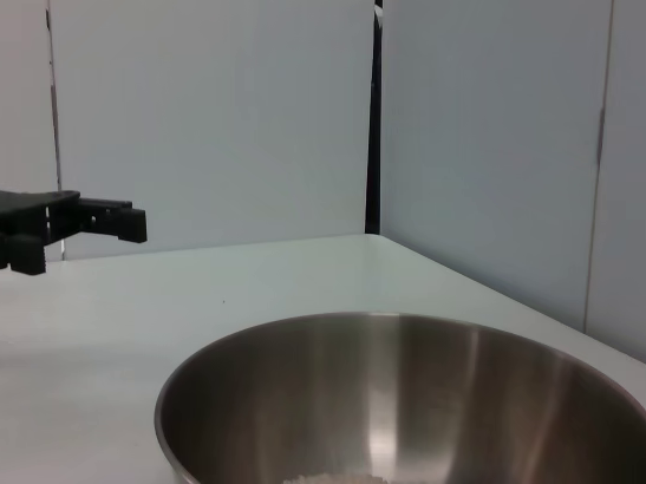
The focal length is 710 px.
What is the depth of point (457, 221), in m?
0.850
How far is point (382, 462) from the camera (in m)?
0.413
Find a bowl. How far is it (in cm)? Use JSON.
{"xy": [382, 379], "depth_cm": 42.4}
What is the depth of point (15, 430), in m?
0.479
